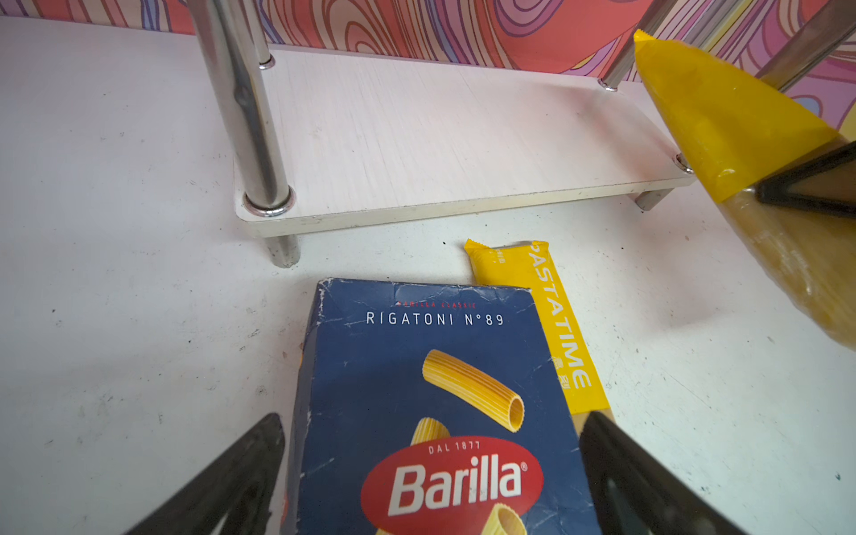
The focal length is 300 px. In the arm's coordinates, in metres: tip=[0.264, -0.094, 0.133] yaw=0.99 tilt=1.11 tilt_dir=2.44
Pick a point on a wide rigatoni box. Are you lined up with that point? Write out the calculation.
Wide rigatoni box: pixel (432, 437)
Spot straight below the gripper: (398, 455)
Error right in the image ≈ 0.017 m
Error up in the image ≈ 0.007 m
Image right, in the arm's axes = (cos(yaw), sin(yaw)) = (cos(0.99), sin(0.99)) = (0.549, 0.836)
Image up, in the arm's axes = (-sin(yaw), cos(yaw)) = (-0.836, 0.549)
Move = error right * image right + error up * image up = 0.017 * (0.549, 0.836) + 0.007 * (-0.836, 0.549) = (0.003, 0.018) m
New position = tip + move = (0.264, -0.094) + (0.003, 0.018) = (0.267, -0.076) m
Distance to move = sqrt(0.003^2 + 0.018^2) = 0.018 m
Lined up (within 0.02 m)? 0.018 < 0.02, so yes
